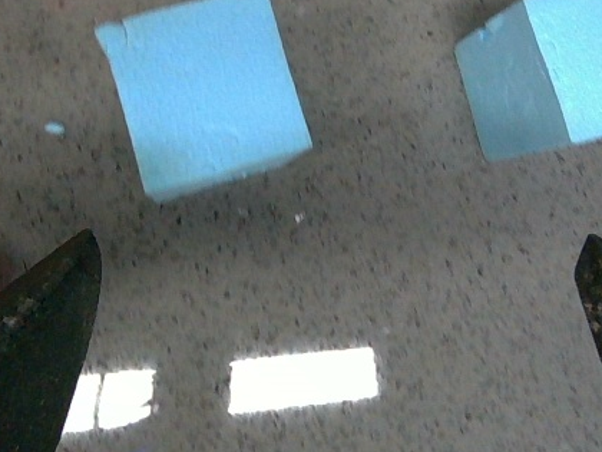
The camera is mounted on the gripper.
### What's the horizontal offset of the smooth block located at <207, 92> from the tool tip in this view (mm)? A rough figure will do.
34 to the left

### Quick check: fingertips to the smooth block located at <207, 92>, along the approach axis, how far (mm)? A rough figure will do. Leave out the unit.
93

